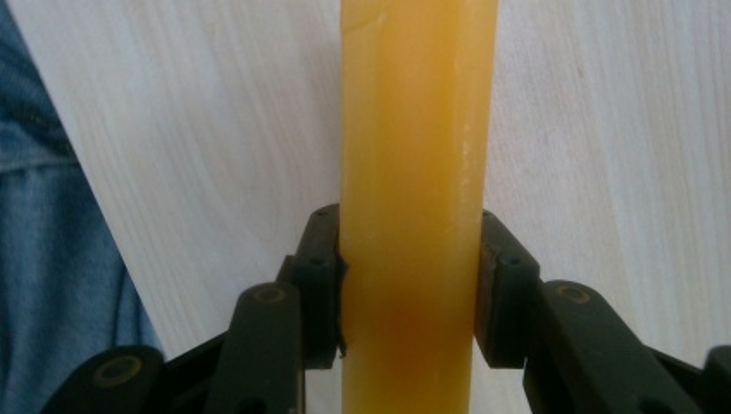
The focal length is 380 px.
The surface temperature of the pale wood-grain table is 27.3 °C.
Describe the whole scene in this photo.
A black two-fingered gripper is around a long, smooth yellow-orange object above a pale wood-grain surface. Blue denim fabric is visible along the left edge of the picture.
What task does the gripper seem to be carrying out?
It seems to be grasping a long yellow-orange object.
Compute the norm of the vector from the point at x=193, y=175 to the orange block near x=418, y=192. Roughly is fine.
roughly 11 cm
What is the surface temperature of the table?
27.3 °C
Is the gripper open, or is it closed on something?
closed on an object
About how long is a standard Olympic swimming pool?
A standard Olympic swimming pool is 50 metres long.
